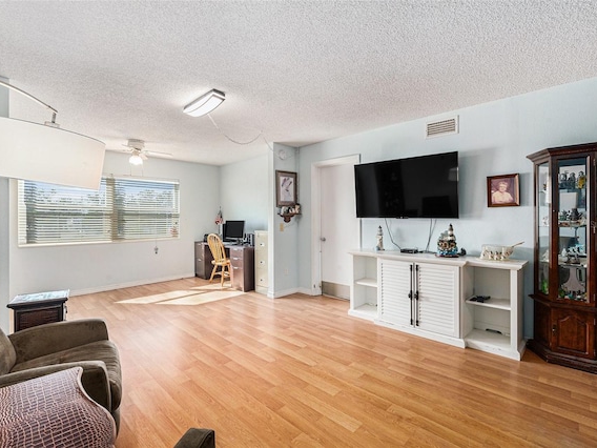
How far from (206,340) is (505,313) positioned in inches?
124

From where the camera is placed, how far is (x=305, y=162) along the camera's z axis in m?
5.04

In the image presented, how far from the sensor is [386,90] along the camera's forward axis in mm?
2847

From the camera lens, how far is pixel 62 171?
117 cm

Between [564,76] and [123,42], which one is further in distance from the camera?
[564,76]

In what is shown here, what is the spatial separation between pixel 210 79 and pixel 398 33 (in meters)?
1.54

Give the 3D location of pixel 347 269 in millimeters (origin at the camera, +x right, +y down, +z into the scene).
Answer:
(778, 734, 4741)

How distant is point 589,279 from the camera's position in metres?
2.53

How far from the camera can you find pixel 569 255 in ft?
8.73

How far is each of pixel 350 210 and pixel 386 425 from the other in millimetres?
3159

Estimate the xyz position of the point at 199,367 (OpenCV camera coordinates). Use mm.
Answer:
(-871, 1252, 2541)

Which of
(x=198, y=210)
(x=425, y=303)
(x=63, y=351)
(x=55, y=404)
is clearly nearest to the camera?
(x=55, y=404)

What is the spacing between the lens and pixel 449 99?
10.1 feet

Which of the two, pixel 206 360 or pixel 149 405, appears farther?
pixel 206 360

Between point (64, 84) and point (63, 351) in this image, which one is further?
point (64, 84)

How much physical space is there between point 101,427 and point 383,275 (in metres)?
3.13

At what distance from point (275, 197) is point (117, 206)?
3104 millimetres

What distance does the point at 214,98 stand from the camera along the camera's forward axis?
9.17 ft

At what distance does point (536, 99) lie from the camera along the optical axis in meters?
2.93

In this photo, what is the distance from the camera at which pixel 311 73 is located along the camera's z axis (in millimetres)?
2460

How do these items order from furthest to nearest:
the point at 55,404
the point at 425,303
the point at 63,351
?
the point at 425,303 > the point at 63,351 > the point at 55,404

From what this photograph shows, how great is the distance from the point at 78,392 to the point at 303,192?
4.33m

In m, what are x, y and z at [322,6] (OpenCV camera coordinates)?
(0.13, -1.26, 1.70)
